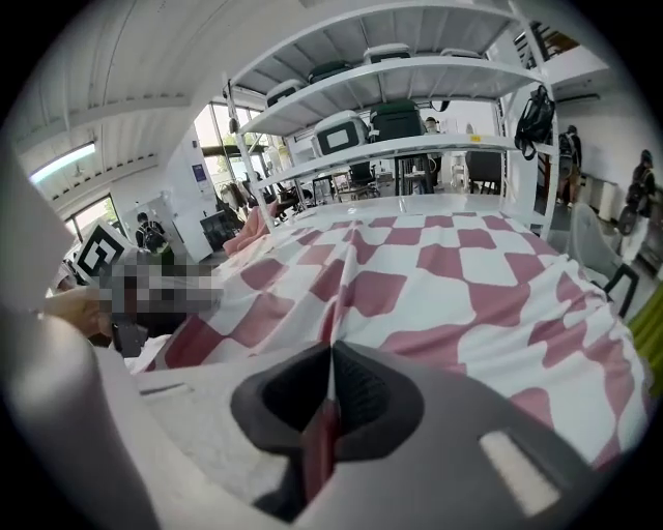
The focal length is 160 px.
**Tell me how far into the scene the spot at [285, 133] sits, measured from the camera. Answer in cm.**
About 115.0 centimeters.

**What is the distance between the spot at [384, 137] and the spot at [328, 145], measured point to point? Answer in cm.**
It comes to 32.8 centimeters.

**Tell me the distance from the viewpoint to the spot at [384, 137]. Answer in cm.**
Estimated at 69.9 centimeters.

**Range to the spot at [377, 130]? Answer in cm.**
The depth is 67.4 centimeters.

